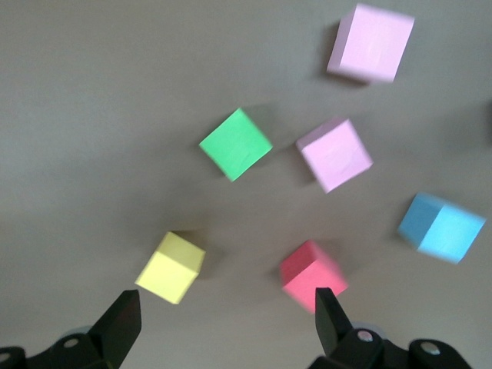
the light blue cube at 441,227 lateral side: Right
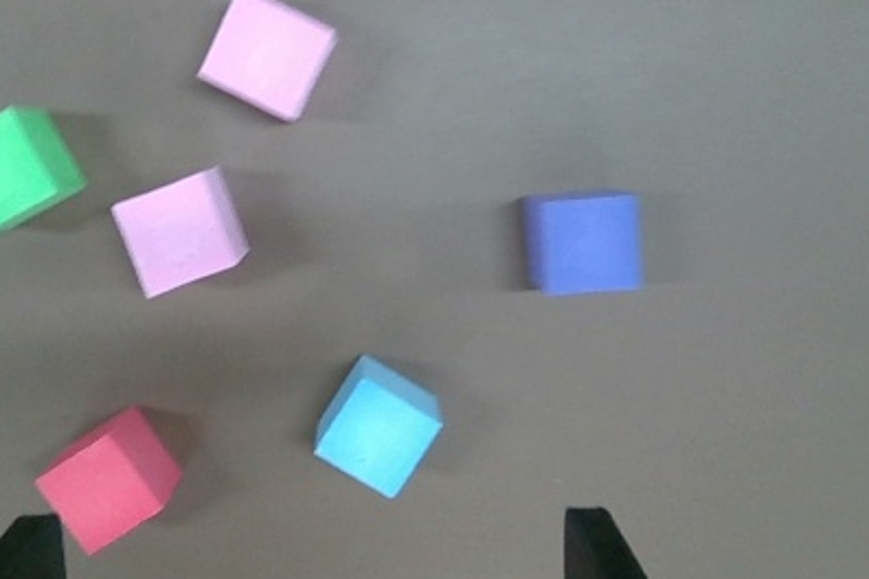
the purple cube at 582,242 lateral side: Right
